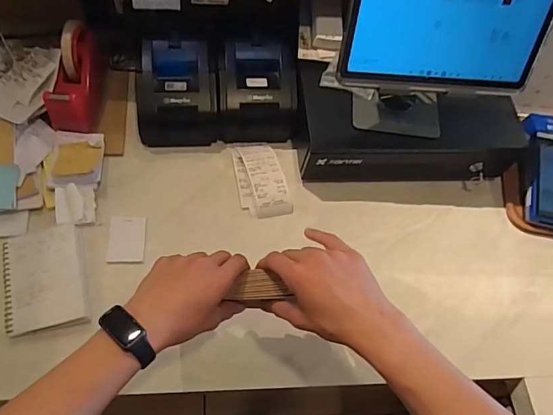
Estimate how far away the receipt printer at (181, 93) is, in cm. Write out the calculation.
Edge pixels: (176, 40), (176, 146)
Actual size ≈ 17.3 cm
Size in the image = 146 - 40 = 106 px
Focal length ≈ 430 px
Depth = focal length · actual size / size in the image = 430 · 17.3 / 106 = 70.2 cm
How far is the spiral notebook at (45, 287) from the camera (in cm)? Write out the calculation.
Edge pixels: (45, 228), (45, 328)
Actual size ≈ 14.0 cm
Size in the image = 328 - 228 = 100 px
Depth = focal length · actual size / size in the image = 430 · 14.0 / 100 = 60.2 cm
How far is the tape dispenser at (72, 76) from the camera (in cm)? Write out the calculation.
Edge pixels: (81, 22), (64, 131)
Actual size ≈ 18.0 cm
Size in the image = √((81 - 64)² + (131 - 22)²) = 110 px
Depth = focal length · actual size / size in the image = 430 · 18.0 / 110 = 70.4 cm
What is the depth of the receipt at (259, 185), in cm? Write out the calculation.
Edge pixels: (256, 144), (269, 217)
Actual size ≈ 11.9 cm
Size in the image = √((269 - 256)² + (217 - 144)²) = 74 px
Depth = focal length · actual size / size in the image = 430 · 11.9 / 74 = 69.1 cm
